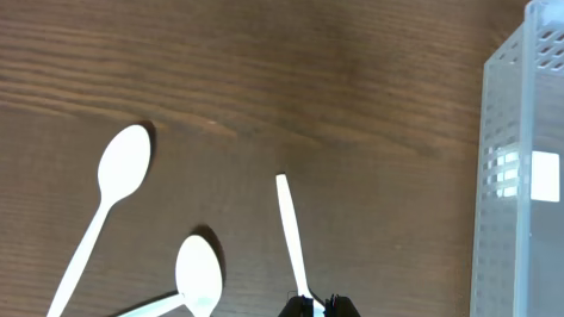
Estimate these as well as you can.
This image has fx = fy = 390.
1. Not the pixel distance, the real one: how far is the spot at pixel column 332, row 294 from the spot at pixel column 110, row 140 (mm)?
229 millimeters.
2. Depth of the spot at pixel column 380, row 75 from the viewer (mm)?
355 millimeters.
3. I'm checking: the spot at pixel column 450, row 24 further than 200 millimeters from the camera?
Yes.
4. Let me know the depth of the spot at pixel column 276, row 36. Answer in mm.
361 millimeters.
